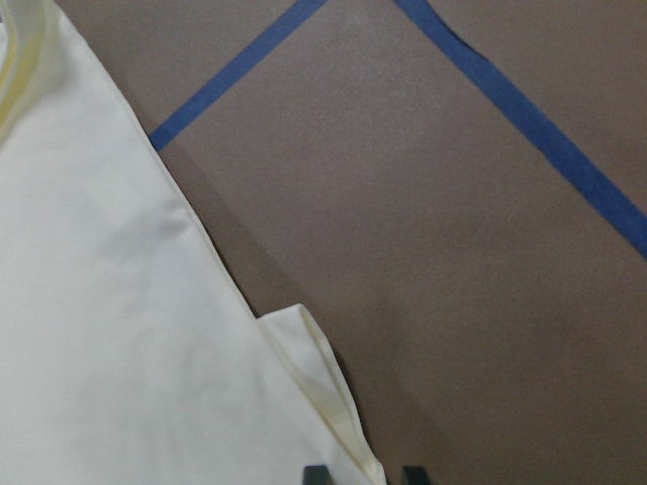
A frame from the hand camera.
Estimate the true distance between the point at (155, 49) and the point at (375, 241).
14 cm
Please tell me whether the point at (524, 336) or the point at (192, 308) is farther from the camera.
The point at (192, 308)
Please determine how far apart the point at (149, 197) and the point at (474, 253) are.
14 cm
